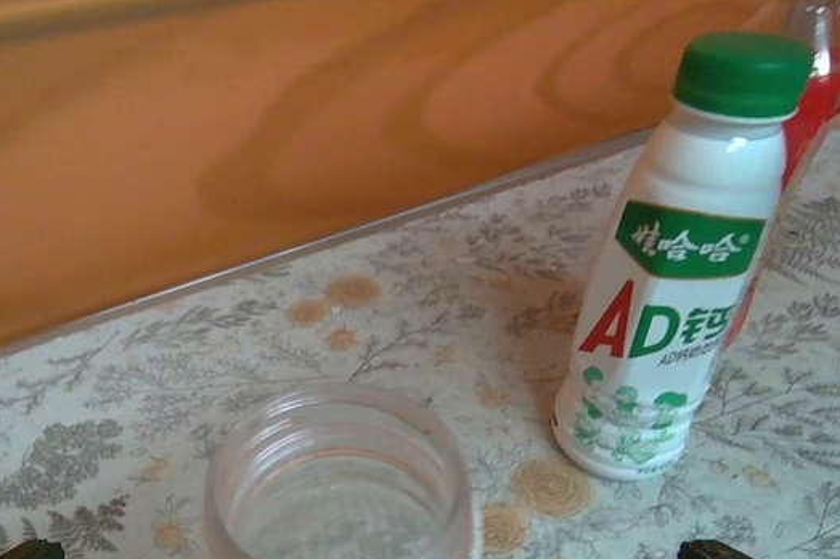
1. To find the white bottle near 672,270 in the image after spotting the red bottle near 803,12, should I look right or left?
left
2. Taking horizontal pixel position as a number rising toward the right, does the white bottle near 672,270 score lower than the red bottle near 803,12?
yes
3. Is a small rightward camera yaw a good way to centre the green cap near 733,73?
yes
